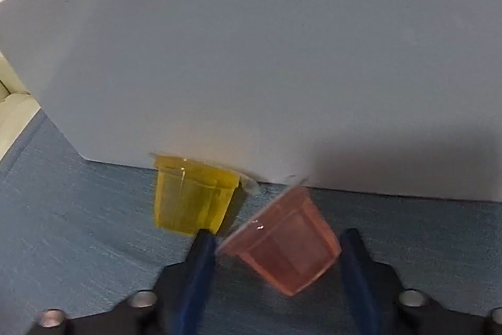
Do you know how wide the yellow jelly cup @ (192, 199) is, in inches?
1.3 in
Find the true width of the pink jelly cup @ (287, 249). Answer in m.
0.031 m
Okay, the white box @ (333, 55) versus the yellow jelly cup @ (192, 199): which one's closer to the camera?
the white box
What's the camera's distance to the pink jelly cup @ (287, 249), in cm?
10.9 cm
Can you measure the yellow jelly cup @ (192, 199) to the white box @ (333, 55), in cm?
8.5 cm
